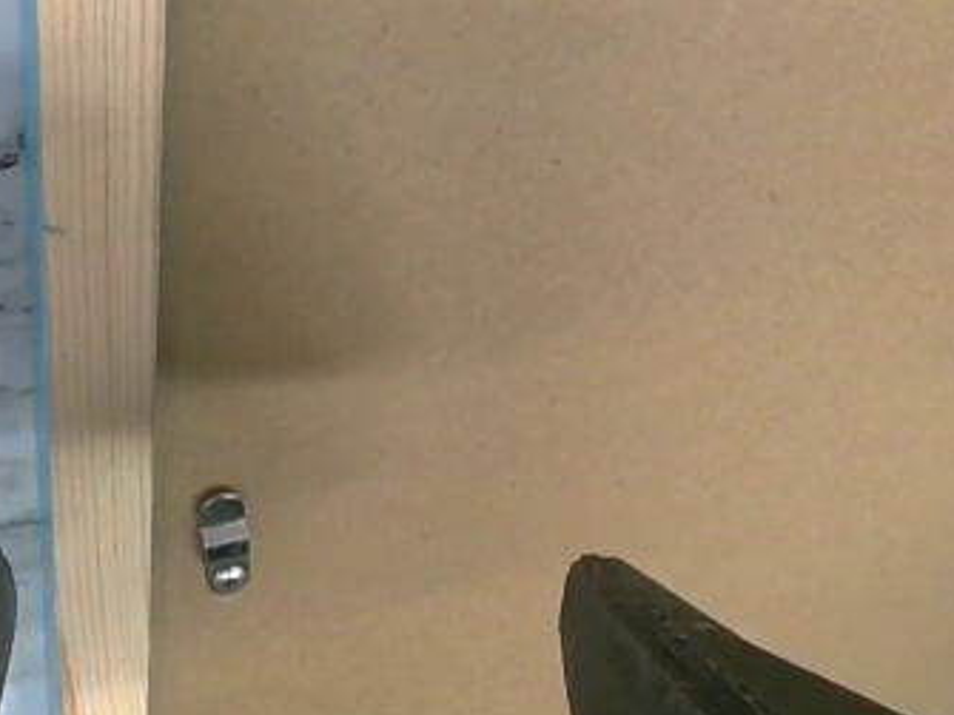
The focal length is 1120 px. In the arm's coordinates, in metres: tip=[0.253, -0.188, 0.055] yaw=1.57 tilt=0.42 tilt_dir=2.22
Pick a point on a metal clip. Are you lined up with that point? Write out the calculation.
Metal clip: at (223, 517)
Where the gripper would land: (214, 418)
Offset right in the picture: about 0.000 m
Offset up in the picture: about -0.019 m
Picture right, in the arm's axes = (cos(yaw), sin(yaw)) = (cos(1.57), sin(1.57)) = (0.001, 1.000)
Picture up, in the arm's axes = (-sin(yaw), cos(yaw)) = (-1.000, 0.001)
Move = offset right * picture right + offset up * picture up = 0.000 * (0.001, 1.000) + (-0.019) * (-1.000, 0.001) = (0.019, 0.000) m
Goal = tip + move = (0.253, -0.188) + (0.019, 0.000) = (0.272, -0.188) m
Distance to move = sqrt(0.019^2 + 0.000^2) = 0.019 m
Lined up (within 0.02 m)? 0.019 < 0.02, so yes
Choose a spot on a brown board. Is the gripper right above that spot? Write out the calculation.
Brown board: at (704, 152)
Where the gripper would land: (214, 418)
Offset right in the picture: about 0.085 m
Offset up in the picture: about 0.034 m
Picture right, in the arm's axes = (cos(yaw), sin(yaw)) = (cos(1.57), sin(1.57)) = (0.001, 1.000)
Picture up, in the arm's axes = (-sin(yaw), cos(yaw)) = (-1.000, 0.001)
Move = offset right * picture right + offset up * picture up = 0.085 * (0.001, 1.000) + 0.034 * (-1.000, 0.001) = (-0.034, 0.085) m
Goal = tip + move = (0.253, -0.188) + (-0.034, 0.085) = (0.219, -0.103) m
Distance to move = sqrt((-0.034)^2 + 0.085^2) = 0.092 m
Lined up (within 0.02 m)? 0.092 >= 0.02, so no
